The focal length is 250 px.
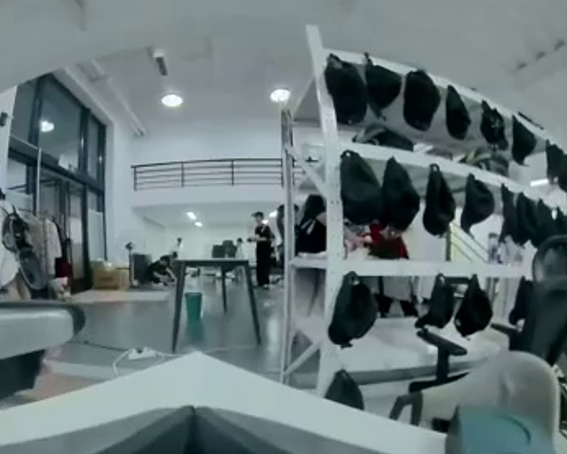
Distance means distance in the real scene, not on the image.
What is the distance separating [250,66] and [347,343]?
5370 mm

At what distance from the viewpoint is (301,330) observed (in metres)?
1.206

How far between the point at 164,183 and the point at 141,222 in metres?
1.122

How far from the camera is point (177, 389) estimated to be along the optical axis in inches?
16.02

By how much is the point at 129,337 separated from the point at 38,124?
158.13 inches

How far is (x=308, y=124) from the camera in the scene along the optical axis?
1.566m

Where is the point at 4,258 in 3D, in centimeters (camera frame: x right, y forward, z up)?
(-277.6, 144.1, -15.7)

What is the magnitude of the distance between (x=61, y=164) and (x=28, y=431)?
4.964 meters

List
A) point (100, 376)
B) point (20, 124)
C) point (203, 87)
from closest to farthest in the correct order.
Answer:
point (100, 376) → point (20, 124) → point (203, 87)

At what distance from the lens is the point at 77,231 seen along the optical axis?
3779 millimetres

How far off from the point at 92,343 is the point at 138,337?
0.420 meters

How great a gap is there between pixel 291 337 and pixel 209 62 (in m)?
5.190

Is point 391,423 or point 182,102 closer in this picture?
point 391,423

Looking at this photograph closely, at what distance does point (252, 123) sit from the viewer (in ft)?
19.176

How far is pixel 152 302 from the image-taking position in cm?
305.6

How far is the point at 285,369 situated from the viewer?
4.448 ft

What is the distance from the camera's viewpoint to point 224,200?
17.903 ft

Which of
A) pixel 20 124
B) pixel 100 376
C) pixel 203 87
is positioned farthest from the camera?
pixel 203 87

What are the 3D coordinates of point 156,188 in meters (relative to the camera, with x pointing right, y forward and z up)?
(-2.906, 5.310, 1.019)

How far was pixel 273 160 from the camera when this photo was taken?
5733 mm

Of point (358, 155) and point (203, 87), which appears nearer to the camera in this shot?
point (358, 155)

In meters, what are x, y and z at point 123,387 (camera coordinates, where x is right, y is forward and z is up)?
(-0.324, 0.368, -0.339)

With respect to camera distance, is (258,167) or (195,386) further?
(258,167)
